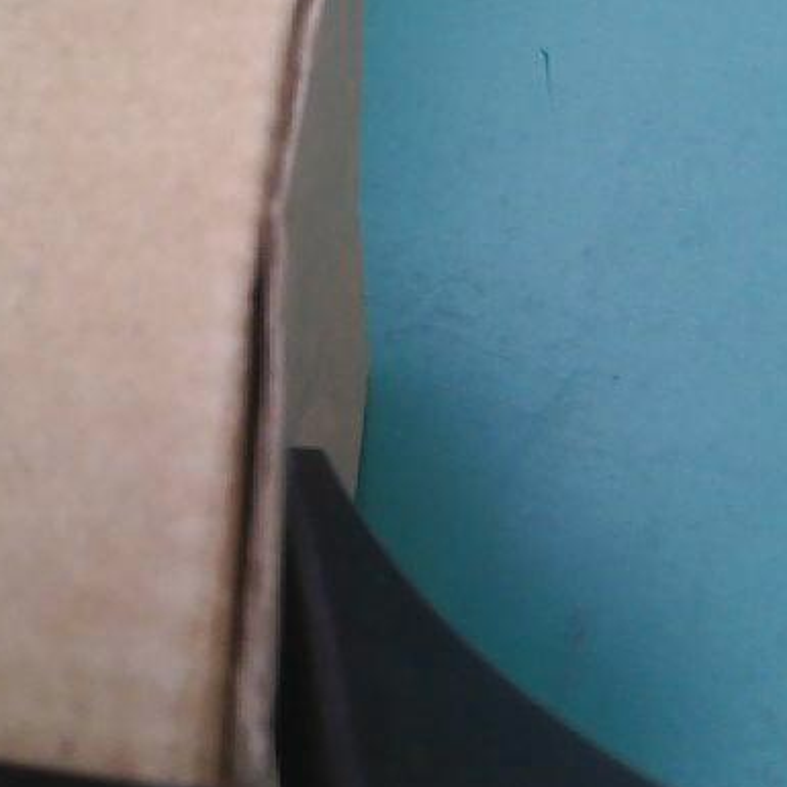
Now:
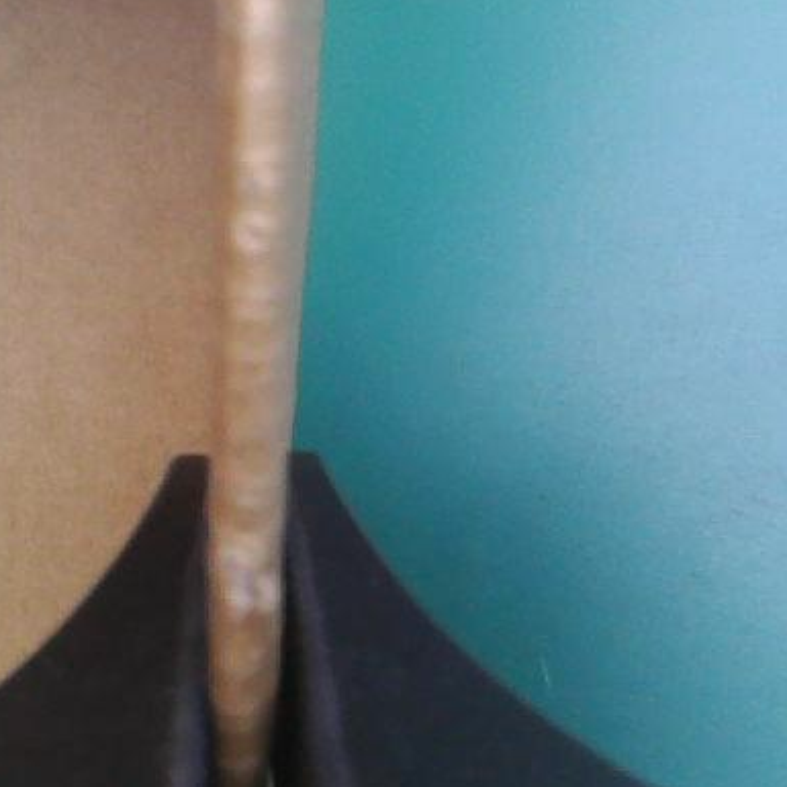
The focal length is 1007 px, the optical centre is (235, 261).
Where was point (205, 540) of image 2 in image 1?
on the gripper
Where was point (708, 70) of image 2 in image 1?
out of view
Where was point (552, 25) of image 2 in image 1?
out of view
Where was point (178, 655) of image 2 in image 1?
on the gripper
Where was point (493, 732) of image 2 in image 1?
on the gripper
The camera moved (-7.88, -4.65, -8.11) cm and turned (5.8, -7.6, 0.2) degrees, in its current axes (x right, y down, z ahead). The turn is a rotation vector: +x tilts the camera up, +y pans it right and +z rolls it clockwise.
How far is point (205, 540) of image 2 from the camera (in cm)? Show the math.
Same point in image 1: it moves with the camera, so can't triangulate
Depth ~ 9.4 cm
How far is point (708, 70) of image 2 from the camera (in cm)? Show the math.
Same point in image 1: out of view, so can't triangulate
Depth ~ 38.0 cm
